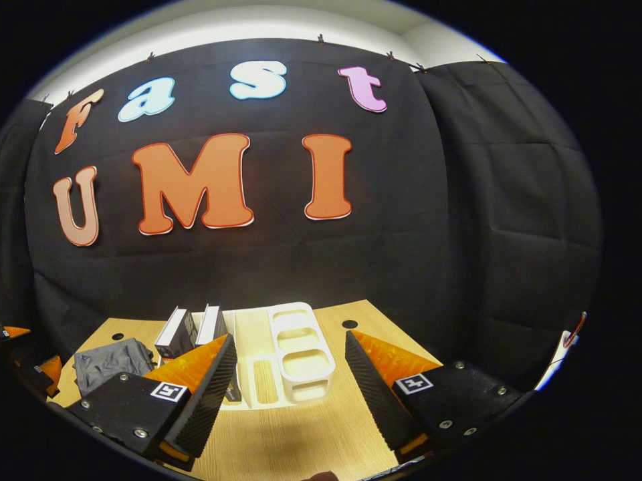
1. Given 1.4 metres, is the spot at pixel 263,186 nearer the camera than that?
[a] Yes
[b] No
a
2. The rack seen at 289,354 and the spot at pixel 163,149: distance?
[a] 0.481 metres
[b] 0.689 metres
b
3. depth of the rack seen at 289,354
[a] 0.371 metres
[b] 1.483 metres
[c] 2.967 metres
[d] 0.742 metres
a
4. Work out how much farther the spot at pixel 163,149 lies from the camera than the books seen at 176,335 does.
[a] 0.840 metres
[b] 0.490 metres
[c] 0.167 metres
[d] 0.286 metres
c
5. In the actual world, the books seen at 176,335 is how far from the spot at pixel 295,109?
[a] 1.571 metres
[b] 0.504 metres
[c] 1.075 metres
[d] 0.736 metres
d
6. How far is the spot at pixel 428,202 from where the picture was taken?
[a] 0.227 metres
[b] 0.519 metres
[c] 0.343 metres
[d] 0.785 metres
d
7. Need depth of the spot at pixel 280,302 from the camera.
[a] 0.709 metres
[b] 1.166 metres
a
